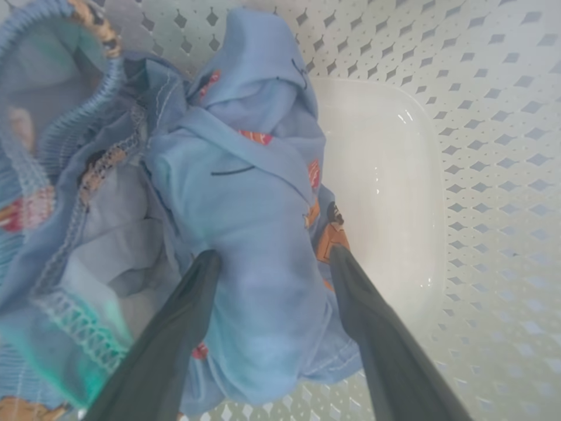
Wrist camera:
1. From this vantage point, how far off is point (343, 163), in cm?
20 centimeters
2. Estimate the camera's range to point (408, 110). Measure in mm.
191 millimeters
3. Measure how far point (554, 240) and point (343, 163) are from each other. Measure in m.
0.12 meters
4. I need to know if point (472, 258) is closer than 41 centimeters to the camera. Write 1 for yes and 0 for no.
1
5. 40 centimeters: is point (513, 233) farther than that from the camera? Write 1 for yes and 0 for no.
0
